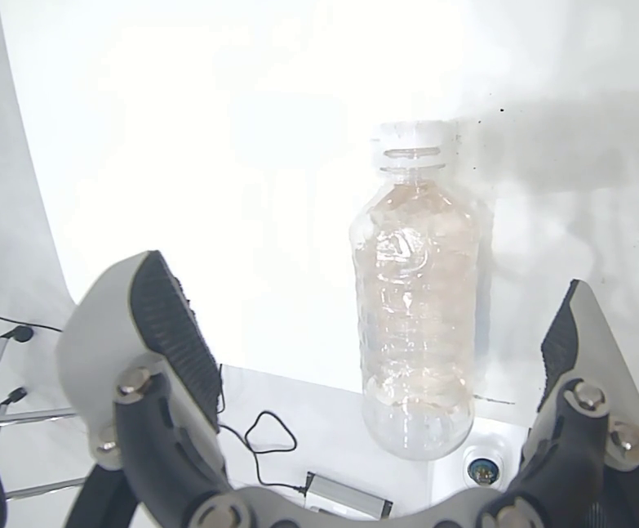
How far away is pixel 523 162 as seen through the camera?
191 millimetres

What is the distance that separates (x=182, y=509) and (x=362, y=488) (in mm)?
1334

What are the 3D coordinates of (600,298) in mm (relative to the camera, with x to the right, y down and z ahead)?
(158, 20, 200)

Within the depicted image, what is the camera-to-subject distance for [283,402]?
47.36 inches

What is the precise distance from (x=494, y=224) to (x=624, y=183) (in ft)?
0.219

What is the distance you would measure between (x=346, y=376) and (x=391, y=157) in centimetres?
17.1

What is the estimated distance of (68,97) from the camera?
28.8 centimetres

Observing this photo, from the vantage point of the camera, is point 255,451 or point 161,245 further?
point 255,451

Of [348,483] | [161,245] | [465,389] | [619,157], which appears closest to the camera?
[619,157]

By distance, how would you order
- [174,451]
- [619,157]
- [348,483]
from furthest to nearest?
[348,483]
[619,157]
[174,451]

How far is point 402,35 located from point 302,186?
0.331 feet

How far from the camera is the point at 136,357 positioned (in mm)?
94

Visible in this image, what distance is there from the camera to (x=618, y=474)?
7.0 cm

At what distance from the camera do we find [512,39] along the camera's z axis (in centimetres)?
17.4

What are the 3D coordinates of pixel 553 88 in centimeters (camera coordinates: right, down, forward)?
(11.3, -8.5, 17.4)

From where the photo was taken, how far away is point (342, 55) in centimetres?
20.7

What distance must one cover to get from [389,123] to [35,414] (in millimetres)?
1677

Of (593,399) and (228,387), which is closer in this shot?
(593,399)

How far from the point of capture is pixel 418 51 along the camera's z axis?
192 mm

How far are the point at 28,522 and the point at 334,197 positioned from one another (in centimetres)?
293.4

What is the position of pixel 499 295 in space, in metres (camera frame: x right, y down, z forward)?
(0.107, 0.019, 0.223)

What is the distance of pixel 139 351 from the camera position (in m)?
0.094

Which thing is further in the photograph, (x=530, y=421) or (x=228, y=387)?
(x=228, y=387)
